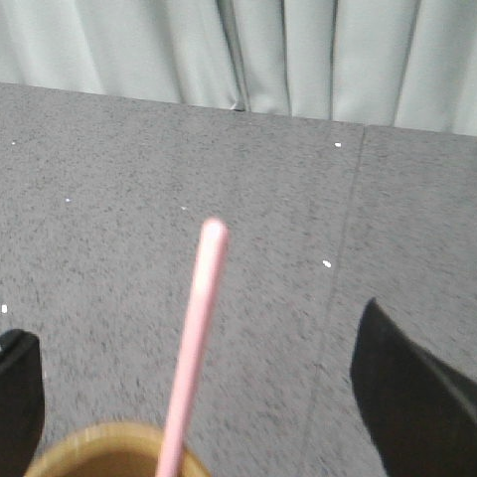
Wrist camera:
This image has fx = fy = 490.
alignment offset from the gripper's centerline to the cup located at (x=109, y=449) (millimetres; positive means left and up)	(33, -82)
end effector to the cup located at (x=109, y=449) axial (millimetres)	55
